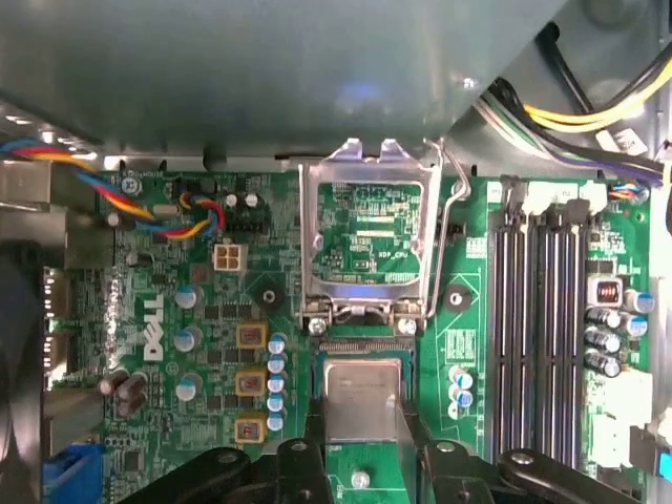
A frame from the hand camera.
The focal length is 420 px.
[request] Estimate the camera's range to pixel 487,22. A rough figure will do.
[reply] 7 centimetres.
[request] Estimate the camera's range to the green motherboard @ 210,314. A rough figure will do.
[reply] 17 centimetres.
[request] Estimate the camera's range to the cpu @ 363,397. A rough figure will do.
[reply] 16 centimetres.
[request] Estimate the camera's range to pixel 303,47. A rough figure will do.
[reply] 8 centimetres.
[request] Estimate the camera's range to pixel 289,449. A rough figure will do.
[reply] 11 centimetres.
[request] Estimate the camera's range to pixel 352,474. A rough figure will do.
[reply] 17 centimetres.
